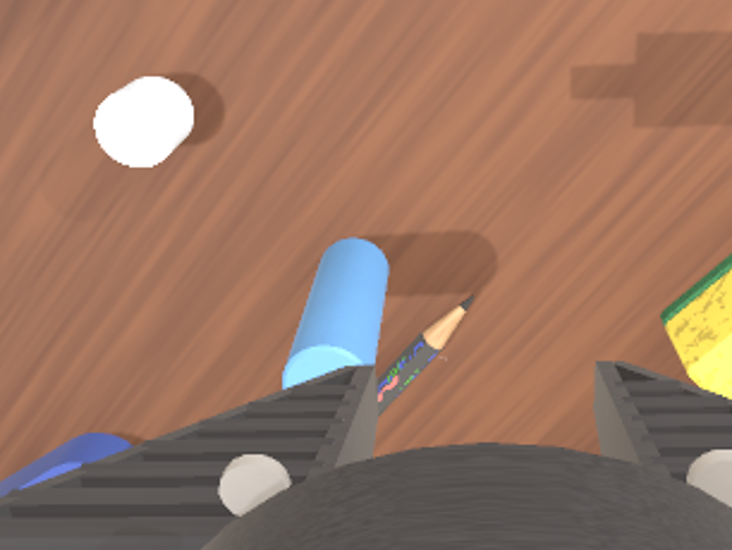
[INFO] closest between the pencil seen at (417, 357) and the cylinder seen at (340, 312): the cylinder
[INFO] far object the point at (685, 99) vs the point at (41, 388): the point at (41, 388)
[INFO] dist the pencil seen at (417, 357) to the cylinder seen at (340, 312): 0.058 m
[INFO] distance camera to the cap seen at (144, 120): 0.226 m
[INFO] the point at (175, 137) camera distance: 0.229 m
